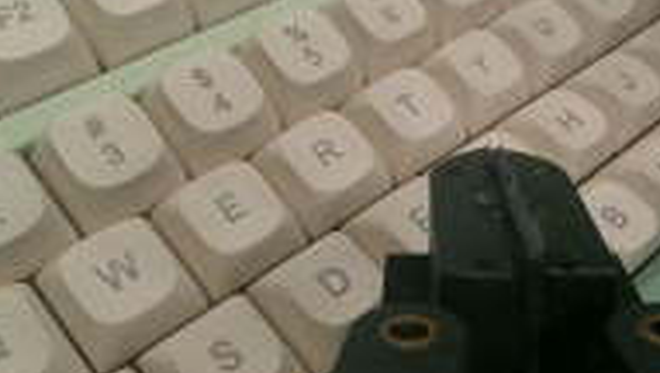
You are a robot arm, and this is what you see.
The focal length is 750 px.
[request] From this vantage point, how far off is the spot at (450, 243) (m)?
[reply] 0.082
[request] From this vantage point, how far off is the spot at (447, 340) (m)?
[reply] 0.069
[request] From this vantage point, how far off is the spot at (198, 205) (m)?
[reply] 0.116
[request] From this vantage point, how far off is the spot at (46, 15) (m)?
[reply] 0.126
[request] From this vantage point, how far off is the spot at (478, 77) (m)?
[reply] 0.139
